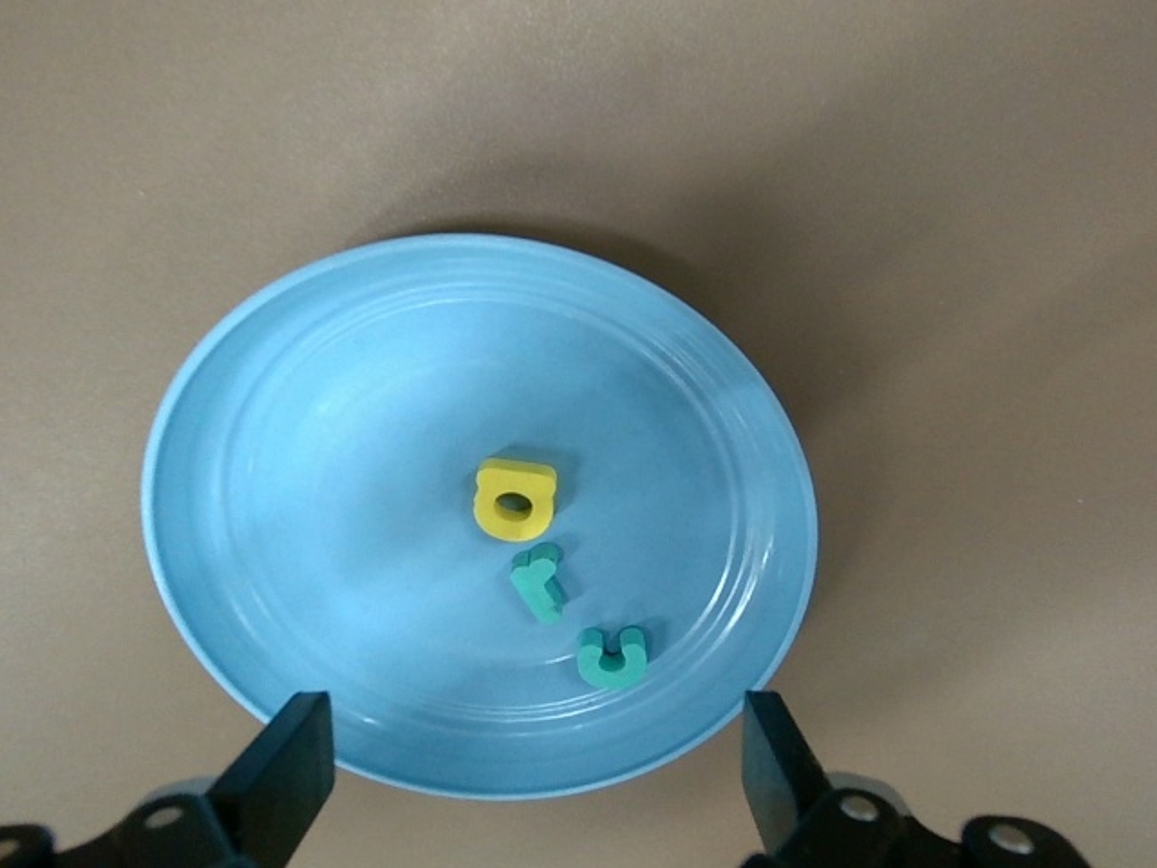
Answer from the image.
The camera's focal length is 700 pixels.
* **the blue plate at x=310, y=490 measured width:** 193mm
* **lens-to-blue plate at x=310, y=490 distance:** 219mm
